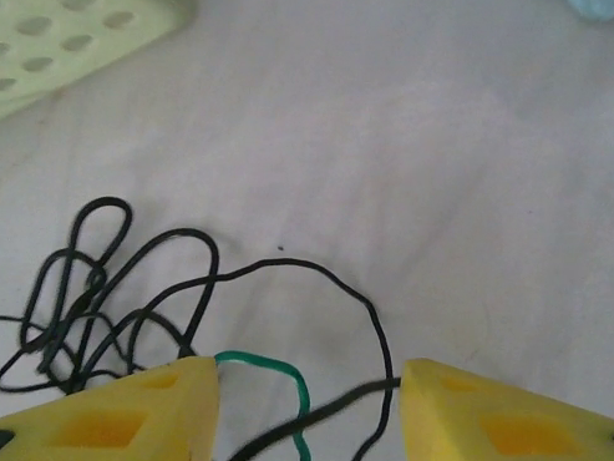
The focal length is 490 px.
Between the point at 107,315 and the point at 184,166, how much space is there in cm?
5.7

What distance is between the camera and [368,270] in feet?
0.460

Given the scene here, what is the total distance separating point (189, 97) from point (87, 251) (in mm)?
63

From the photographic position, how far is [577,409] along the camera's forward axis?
7.3cm

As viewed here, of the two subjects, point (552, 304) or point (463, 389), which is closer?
point (463, 389)

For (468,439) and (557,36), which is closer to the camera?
(468,439)

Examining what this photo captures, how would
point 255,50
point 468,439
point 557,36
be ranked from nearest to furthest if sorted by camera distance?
1. point 468,439
2. point 557,36
3. point 255,50

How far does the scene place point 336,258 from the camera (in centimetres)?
14.3

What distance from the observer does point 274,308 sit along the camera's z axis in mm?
148

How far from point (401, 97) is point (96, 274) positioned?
0.112 meters

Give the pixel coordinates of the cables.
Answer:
(118, 305)

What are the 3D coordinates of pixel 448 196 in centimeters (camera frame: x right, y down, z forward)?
(3.9, -0.9, 13.3)

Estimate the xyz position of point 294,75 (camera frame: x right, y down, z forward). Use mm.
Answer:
(-4, -46, 142)

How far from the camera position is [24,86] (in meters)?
0.146

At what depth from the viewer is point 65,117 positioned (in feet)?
0.537

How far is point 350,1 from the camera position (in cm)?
13.6

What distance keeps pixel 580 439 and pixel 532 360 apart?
0.231ft

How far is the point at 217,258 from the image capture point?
5.99 inches
